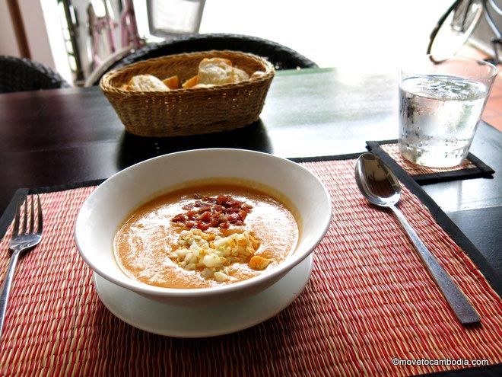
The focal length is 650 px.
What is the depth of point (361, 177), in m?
0.604
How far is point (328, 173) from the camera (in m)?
0.635
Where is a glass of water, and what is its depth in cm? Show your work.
Pixel: (441, 108)
Edge pixels: (418, 164), (462, 58)
Apparent size = √((462 − 418)² + (164 − 58)²) = 115 px
Physical size ≈ 11.0 cm
Distance = focal length × physical size ÷ apparent size = 650 × 11.0 ÷ 115 = 62.2 cm
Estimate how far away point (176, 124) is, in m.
0.712
